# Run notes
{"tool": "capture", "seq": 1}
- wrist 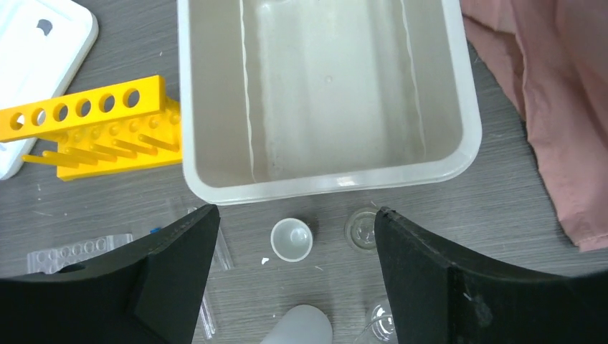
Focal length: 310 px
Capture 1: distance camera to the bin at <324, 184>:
21.3 centimetres
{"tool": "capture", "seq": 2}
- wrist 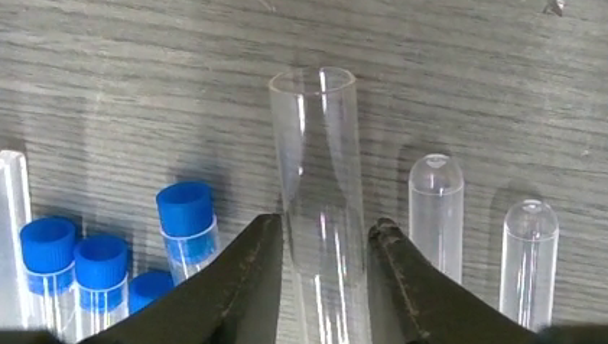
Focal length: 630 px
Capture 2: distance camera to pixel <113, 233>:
16.3 centimetres
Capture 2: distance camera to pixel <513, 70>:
13.3 centimetres
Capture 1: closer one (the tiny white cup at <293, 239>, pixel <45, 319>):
Pixel <45, 319>
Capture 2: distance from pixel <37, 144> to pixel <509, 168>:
11.2 centimetres
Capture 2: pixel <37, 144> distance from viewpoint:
15.3 centimetres
